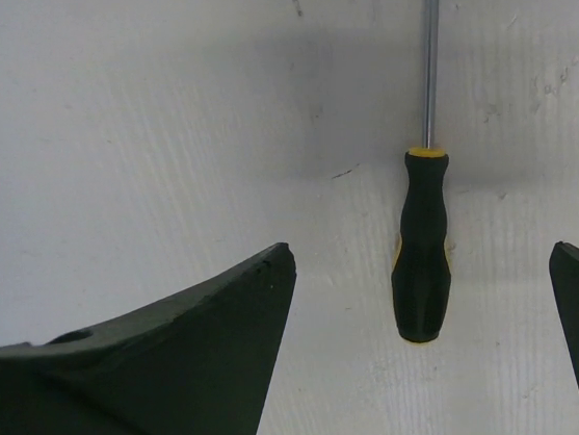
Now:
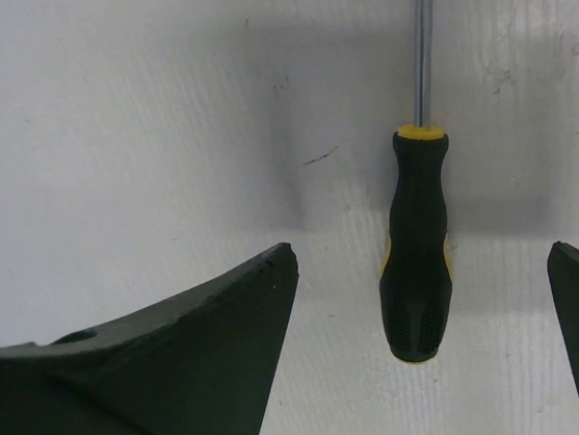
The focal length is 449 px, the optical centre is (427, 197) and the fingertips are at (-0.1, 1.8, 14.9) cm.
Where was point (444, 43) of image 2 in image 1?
[445, 83]
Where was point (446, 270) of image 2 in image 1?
[446, 265]
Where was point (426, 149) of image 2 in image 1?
[431, 165]
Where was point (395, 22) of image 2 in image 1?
[406, 68]
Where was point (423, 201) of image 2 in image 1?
[428, 207]
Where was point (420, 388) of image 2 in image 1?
[422, 375]
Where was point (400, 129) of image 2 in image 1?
[411, 149]
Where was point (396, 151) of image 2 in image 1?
[407, 166]
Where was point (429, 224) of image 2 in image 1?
[433, 226]
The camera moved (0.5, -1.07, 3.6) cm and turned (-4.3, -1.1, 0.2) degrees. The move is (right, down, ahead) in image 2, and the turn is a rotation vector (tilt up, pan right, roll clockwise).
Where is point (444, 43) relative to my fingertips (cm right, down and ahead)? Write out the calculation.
In image 1: (445, 83)
Lens distortion: small
With the camera's turn undone = (445, 83) rotated by (4.3, 1.1, -0.2) degrees = (454, 46)
Disparity in x = 454 − 444 = 10 px
Pixels from centre = 454 − 427 = 27 px
Depth = (focal length × move right − pixels from centre × move ahead) / disparity = (449 × 0.5 − 27 × 3.6) / 10 = (224.5 − 97.2) / 10 = 127.3 / 10 = 12.7 cm
Right of the camera = (x − centre x) × depth / focal length = (444 − 427) × 12.7 / 449 = 0.5 cm
Down from the camera = (y − centre y) × depth / focal length = (43 − 197) × 12.7 / 449 = -4.4 cm
Offset = (right, down, depth) − fingertips = (0.5, -4.4, 12.7) − (-0.1, 1.8, 14.9) = (0.6, -6.2, -2.2) cm
Between the fingers? no
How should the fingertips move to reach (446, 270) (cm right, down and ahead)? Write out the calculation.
In image 1: (446, 265)
Lens distortion: small
With the camera's turn undone = (446, 265) rotated by (4.3, 1.1, -0.2) degrees = (455, 231)
Disparity in y = 231 − 270 = -39 px
Pixels from centre = 231 − 197 = 34 px
Depth = (focal length × move down − pixels from centre × move ahead) / disparity = (449 × (-1.07) − 34 × 3.6) / (-39) = (-480.43 − 122.4) / (-39) = -602.83 / (-39) = 15.5 cm
Right of the camera = (x − centre x) × depth / focal length = (446 − 427) × 15.5 / 449 = 0.7 cm
Down from the camera = (y − centre y) × depth / focal length = (270 − 197) × 15.5 / 449 = 2.5 cm
Offset = (right, down, depth) − fingertips = (0.7, 2.5, 15.5) − (-0.1, 1.8, 14.9) = (0.8, 0.7, 0.6) cm
Between the fingers? yes
